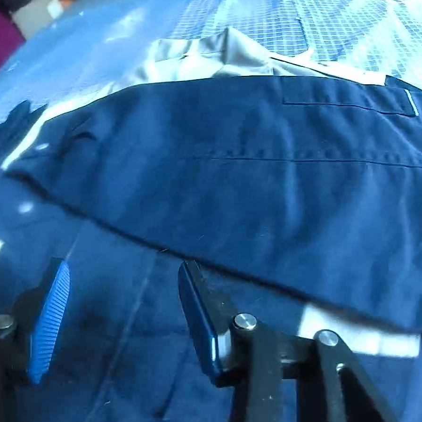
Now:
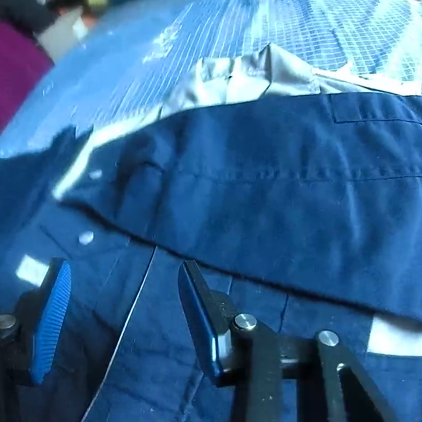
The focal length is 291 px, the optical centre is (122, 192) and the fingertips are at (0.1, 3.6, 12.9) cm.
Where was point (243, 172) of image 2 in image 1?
[179, 149]
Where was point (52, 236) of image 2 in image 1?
out of view
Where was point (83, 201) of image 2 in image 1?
[26, 172]
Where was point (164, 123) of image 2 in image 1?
[109, 98]
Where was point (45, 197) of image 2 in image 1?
out of view
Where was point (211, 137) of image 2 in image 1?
[154, 113]
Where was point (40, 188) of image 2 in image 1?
out of view
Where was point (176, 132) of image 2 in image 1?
[120, 107]
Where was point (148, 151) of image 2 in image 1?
[87, 124]
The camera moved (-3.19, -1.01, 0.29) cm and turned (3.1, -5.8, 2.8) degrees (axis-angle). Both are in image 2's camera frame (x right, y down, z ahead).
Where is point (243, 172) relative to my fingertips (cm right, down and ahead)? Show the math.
Match in image 1: (179, 149)
Lens distortion: too large to triangulate
Depth by eye ≈ 23.1 cm
Right of the camera ≈ 10.2 cm
Down from the camera ≈ -1.7 cm
Offset = (right, down, depth) - fingertips = (10.2, -1.7, 23.1) - (0.1, 3.6, 12.9) = (10.1, -5.3, 10.2) cm
Between the fingers? no
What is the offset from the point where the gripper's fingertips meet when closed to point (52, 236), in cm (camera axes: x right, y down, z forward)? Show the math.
Match in image 1: out of view, so can't triangulate
Depth by eye ≈ 31.6 cm
Right of the camera ≈ -7.8 cm
Down from the camera ≈ 4.9 cm
Offset = (right, down, depth) - fingertips = (-7.8, 4.9, 31.6) - (0.1, 3.6, 12.9) = (-7.9, 1.3, 18.7) cm
Between the fingers? no
